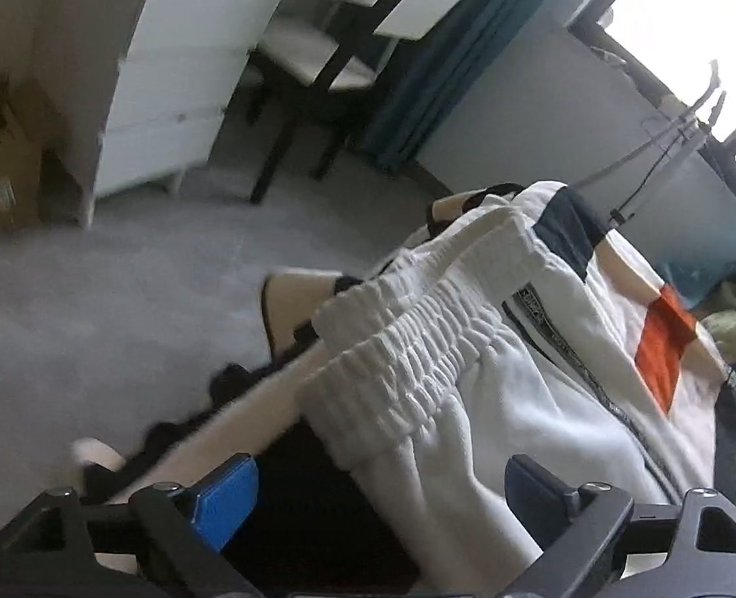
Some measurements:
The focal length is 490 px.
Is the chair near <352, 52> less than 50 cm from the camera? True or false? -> false
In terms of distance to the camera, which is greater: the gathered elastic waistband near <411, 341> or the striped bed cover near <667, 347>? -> the striped bed cover
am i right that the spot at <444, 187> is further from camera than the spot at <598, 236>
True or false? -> true
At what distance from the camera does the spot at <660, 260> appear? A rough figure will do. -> approx. 153 cm
